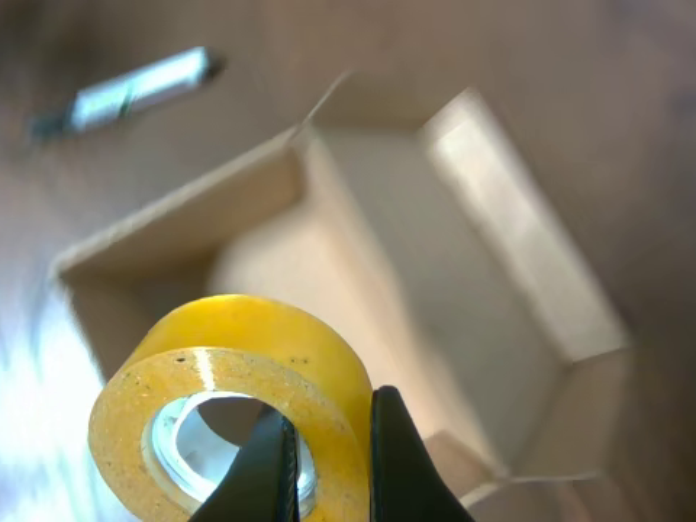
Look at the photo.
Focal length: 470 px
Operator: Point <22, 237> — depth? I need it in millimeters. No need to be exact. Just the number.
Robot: 321
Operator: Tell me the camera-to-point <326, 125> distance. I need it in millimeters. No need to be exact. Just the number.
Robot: 250
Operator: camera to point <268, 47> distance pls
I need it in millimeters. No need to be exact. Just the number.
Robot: 353
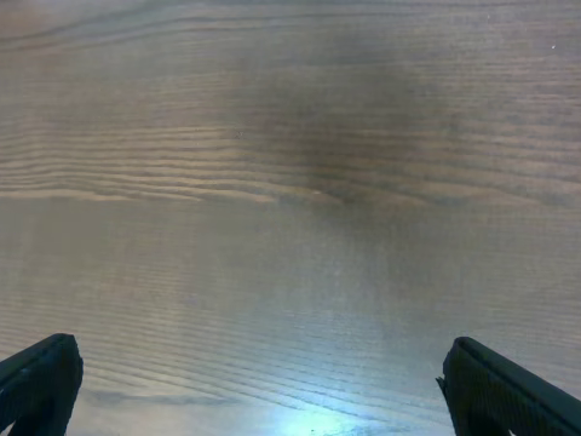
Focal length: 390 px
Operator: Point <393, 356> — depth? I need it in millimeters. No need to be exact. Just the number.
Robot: 332
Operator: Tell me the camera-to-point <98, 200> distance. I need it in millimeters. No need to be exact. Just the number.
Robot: 413
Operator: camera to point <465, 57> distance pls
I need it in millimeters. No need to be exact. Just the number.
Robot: 378
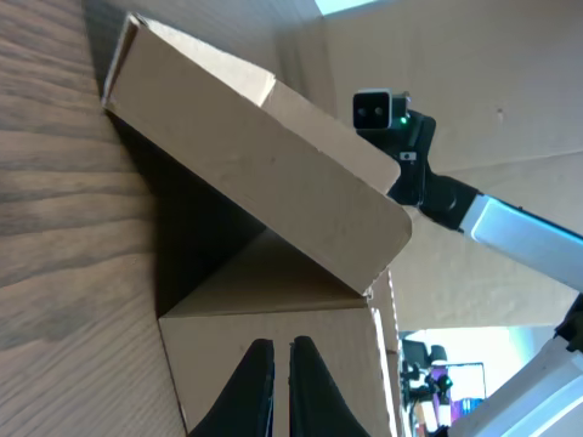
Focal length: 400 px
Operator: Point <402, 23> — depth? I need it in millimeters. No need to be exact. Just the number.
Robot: 915
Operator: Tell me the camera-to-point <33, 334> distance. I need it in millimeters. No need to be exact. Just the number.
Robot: 123
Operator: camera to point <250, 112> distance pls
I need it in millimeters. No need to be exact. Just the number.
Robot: 149
